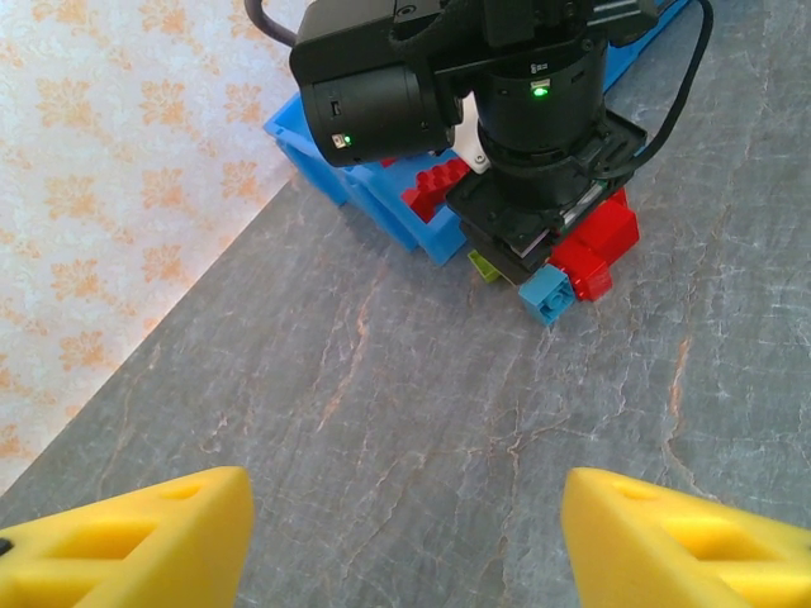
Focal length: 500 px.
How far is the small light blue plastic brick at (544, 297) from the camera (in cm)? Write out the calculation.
Real size ≈ 3.6 cm
Edges: (529, 311), (566, 277)
Size in pixels = √((566 - 529)² + (311 - 277)²) = 50 px
Distance = focal length · real size / size in pixels = 500 · 3.6 / 50 = 36.0 cm
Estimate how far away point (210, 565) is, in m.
0.07
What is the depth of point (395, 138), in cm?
21.8
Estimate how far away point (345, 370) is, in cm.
44.2
